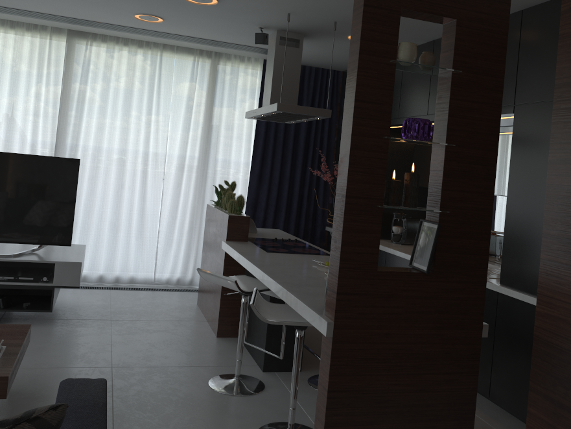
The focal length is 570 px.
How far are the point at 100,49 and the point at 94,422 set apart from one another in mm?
4714

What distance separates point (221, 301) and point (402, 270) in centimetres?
234

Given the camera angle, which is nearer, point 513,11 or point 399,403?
point 399,403

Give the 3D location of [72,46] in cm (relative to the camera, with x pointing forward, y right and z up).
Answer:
(567, -216, 170)

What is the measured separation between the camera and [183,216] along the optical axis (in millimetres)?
6184

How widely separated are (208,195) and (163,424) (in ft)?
11.2

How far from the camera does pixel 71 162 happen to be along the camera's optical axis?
4.56 m

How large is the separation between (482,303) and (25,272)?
3.44 metres

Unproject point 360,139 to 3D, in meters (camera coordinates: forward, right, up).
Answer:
(2.38, 0.31, 0.31)

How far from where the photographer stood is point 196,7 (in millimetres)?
4312

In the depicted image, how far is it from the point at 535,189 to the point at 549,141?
12.0 inches

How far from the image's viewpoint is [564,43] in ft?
10.1

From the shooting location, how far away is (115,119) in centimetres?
589

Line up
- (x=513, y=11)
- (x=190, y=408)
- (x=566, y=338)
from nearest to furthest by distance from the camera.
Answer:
(x=566, y=338) < (x=190, y=408) < (x=513, y=11)

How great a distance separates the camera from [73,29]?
556 cm

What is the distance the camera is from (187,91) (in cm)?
609

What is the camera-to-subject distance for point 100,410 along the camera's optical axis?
6.56 feet

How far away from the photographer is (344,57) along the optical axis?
5686 mm

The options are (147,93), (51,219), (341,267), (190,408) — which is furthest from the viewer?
(147,93)

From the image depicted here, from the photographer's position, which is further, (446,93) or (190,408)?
(190,408)

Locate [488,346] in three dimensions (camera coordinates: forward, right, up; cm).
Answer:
(384, 132, -85)

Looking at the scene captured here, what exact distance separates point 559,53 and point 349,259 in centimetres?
180

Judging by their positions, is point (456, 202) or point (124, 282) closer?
point (456, 202)
